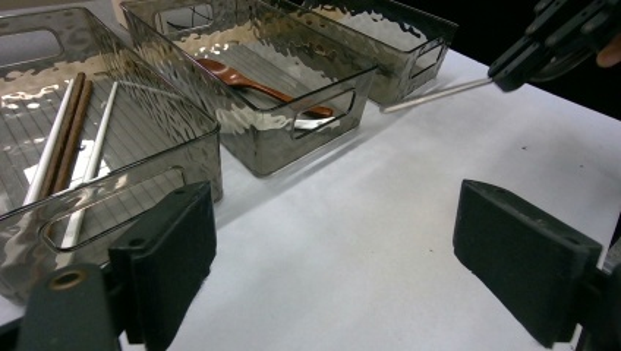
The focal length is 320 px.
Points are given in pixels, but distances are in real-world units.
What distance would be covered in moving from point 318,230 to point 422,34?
36.4cm

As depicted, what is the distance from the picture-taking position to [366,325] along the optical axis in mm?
216

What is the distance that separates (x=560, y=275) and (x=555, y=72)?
0.277m

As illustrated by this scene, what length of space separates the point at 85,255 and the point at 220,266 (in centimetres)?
8.5

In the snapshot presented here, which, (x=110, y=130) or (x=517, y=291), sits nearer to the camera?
(x=517, y=291)

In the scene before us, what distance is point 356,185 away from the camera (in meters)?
0.307

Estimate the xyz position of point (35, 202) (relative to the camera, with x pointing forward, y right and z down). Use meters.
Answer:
(0.160, -0.140, 0.014)

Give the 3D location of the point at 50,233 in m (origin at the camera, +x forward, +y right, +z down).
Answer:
(0.224, -0.185, 0.041)

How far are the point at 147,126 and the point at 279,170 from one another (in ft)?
0.477

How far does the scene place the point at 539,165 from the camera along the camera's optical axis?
14.43 inches

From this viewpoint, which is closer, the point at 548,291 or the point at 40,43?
the point at 548,291

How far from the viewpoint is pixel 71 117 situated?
1.007 ft

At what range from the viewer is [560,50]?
0.248 meters

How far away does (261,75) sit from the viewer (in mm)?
424

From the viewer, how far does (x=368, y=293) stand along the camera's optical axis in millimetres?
232

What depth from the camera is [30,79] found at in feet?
1.116

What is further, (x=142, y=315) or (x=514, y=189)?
(x=514, y=189)
